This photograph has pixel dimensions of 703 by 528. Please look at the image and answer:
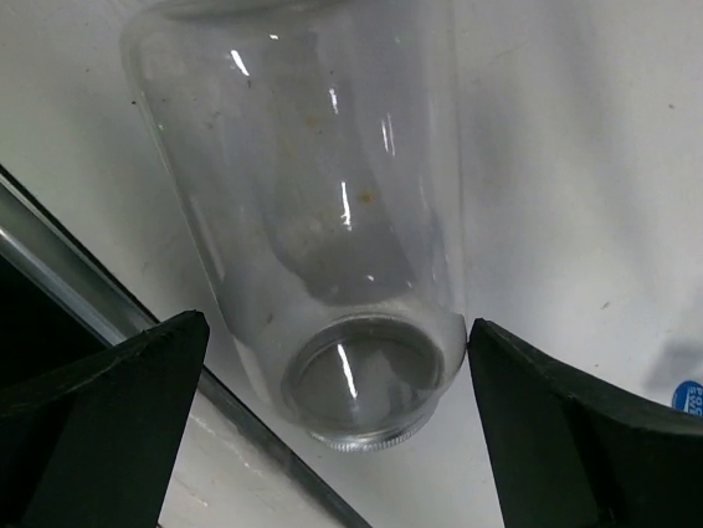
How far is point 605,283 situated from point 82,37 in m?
0.19

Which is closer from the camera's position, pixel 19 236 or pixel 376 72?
pixel 376 72

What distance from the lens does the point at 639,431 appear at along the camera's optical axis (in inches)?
2.39

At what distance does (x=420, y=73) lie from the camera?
143mm

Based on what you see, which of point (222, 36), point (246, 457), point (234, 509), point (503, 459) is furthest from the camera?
point (234, 509)

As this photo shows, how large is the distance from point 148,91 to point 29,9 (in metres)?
0.04

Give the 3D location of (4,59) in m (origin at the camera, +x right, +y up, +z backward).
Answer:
(-0.099, 0.059, -0.140)

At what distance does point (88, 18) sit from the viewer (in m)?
0.13

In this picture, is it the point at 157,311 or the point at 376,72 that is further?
the point at 157,311

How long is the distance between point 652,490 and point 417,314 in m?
0.13

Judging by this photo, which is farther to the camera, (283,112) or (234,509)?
(234,509)

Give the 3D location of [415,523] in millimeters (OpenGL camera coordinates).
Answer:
(37, -151, -280)

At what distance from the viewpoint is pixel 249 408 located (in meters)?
0.22

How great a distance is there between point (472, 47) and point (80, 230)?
5.63 inches

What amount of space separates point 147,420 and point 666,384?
217 millimetres

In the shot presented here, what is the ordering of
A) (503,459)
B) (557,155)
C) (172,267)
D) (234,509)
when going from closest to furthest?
(503,459)
(557,155)
(172,267)
(234,509)

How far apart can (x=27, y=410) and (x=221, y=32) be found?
0.353 feet

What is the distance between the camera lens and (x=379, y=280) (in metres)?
0.18

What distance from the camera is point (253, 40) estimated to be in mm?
137

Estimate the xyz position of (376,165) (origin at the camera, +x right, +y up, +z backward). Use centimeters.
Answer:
(0.8, 3.1, -15.7)

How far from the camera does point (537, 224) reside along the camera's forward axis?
17.1 cm

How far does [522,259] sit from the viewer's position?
0.586 feet

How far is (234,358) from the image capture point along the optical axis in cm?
20.6
